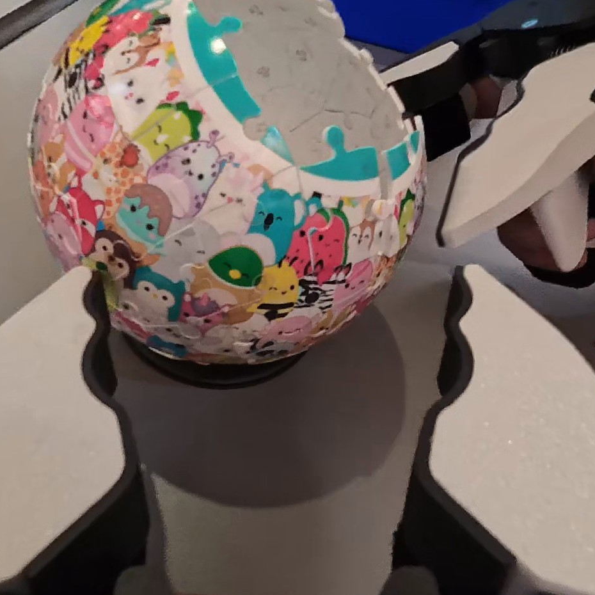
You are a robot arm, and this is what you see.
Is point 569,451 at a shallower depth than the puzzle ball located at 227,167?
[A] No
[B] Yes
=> B
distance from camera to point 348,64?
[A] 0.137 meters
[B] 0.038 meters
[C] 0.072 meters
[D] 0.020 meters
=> A
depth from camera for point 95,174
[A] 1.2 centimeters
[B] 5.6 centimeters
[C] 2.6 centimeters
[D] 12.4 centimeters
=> D
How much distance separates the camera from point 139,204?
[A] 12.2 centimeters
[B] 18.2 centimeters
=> A
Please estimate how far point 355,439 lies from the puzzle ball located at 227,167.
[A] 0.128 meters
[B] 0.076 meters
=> A
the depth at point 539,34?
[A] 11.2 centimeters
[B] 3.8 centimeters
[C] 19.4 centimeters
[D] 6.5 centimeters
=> C
